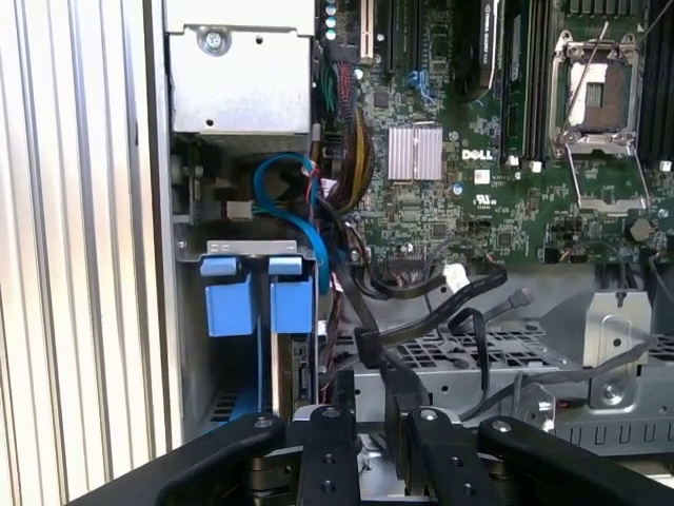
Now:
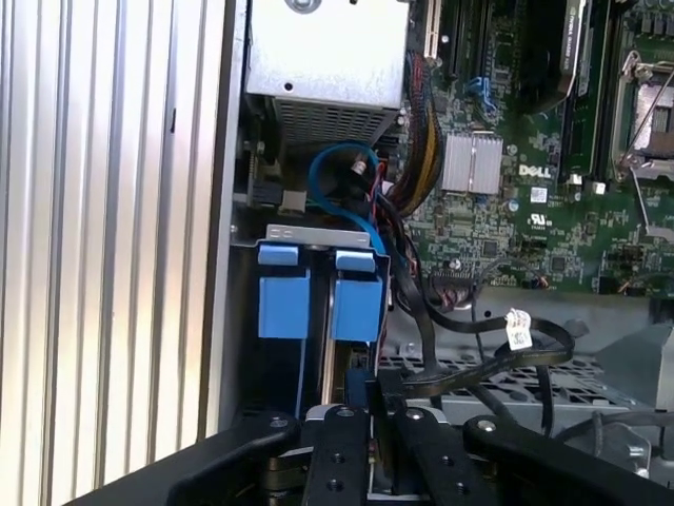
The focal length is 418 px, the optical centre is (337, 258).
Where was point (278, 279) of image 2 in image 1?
[221, 287]
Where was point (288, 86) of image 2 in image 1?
[209, 123]
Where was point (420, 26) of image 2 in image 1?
[357, 26]
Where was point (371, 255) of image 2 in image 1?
[299, 260]
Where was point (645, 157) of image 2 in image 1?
[580, 132]
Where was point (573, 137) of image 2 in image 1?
[510, 120]
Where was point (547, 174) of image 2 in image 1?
[489, 156]
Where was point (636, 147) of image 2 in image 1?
[572, 123]
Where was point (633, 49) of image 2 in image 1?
[564, 28]
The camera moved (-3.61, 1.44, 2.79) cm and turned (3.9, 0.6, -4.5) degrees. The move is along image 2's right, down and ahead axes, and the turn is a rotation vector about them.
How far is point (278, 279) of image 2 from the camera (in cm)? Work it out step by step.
Match in image 1: (221, 287)
Lens distortion: small
Corrected for the turn = (221, 287) rotated by (-3.9, -0.6, 4.5) degrees = (212, 306)
Disparity in x = 212 − 278 = -66 px
Pixels from centre = 212 − 337 = -125 px
Depth = (focal length × move right − pixels from centre × move ahead) ÷ disparity = (418 × (-3.61) − (-125) × 2.79) ÷ (-66) = (-1508.98 − (-348.75)) ÷ (-66) = -1160.23 ÷ (-66) = 17.6 cm
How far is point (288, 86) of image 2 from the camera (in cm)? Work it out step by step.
Match in image 1: (209, 123)
Lens distortion: small
Corrected for the turn = (209, 123) rotated by (-3.9, -0.6, 4.5) degrees = (217, 144)
Disparity in x = 217 − 288 = -71 px
Pixels from centre = 217 − 337 = -120 px
Depth = (focal length × move right − pixels from centre × move ahead) ÷ disparity = (418 × (-3.61) − (-120) × 2.79) ÷ (-71) = (-1508.98 − (-334.8)) ÷ (-71) = -1174.18 ÷ (-71) = 16.5 cm
